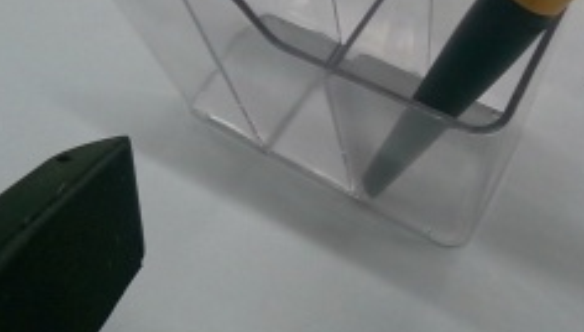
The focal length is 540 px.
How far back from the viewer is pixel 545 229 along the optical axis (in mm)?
182

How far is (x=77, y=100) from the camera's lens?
0.25 m

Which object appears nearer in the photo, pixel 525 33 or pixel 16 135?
pixel 525 33

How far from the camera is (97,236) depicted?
8.2cm

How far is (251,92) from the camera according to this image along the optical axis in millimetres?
165

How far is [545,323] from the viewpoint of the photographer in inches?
6.68

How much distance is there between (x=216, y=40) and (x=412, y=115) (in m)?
0.06

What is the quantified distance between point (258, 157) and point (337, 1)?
6.9 centimetres

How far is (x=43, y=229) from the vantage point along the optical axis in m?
0.07

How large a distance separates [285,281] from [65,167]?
4.79 inches

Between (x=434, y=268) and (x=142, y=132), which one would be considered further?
(x=142, y=132)

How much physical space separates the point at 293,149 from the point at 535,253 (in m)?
0.09

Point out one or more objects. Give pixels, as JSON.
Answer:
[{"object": "clear organiser", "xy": [322, 45]}]

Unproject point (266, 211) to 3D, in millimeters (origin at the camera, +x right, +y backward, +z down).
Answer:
(-9, -206, 17)

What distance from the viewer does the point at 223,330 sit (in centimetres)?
19.0

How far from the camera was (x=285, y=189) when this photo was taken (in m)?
0.21

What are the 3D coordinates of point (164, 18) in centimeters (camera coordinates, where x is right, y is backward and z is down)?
(-3.6, -15.6, -4.2)

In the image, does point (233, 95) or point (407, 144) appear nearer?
point (407, 144)
